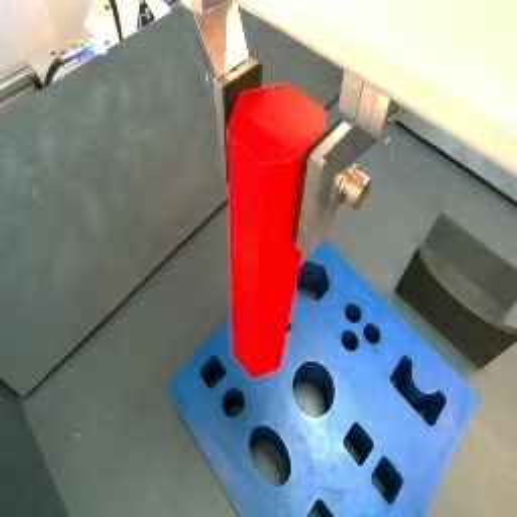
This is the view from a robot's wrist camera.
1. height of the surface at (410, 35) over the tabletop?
approximately 0.34 m
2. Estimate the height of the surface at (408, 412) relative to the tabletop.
approximately 0.05 m
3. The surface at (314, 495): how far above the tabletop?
approximately 0.05 m
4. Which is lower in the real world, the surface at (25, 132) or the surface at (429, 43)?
the surface at (25, 132)
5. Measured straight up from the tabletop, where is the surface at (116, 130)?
approximately 0.11 m
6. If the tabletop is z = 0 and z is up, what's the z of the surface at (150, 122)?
approximately 0.10 m
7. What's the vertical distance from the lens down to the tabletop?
approximately 0.37 m
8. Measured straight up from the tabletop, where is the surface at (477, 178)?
approximately 0.00 m
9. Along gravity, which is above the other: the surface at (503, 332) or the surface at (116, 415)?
the surface at (503, 332)
